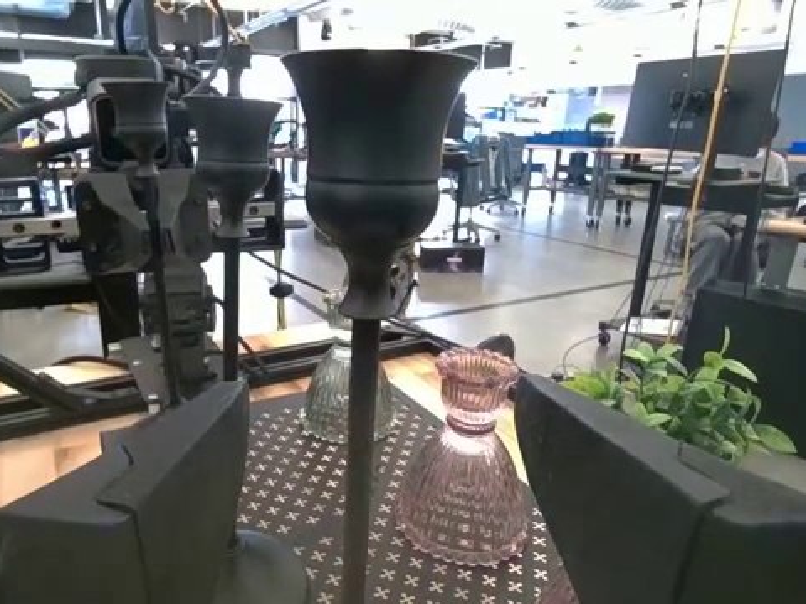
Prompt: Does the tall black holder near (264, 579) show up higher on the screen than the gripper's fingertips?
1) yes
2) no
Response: 2

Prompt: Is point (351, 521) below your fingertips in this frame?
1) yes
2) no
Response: 1

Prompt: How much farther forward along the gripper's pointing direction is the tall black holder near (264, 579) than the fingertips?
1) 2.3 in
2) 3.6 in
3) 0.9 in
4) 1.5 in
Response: 2

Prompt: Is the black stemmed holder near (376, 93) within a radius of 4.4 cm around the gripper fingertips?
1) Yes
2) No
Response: 2

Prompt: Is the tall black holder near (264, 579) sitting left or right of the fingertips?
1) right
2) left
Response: 2

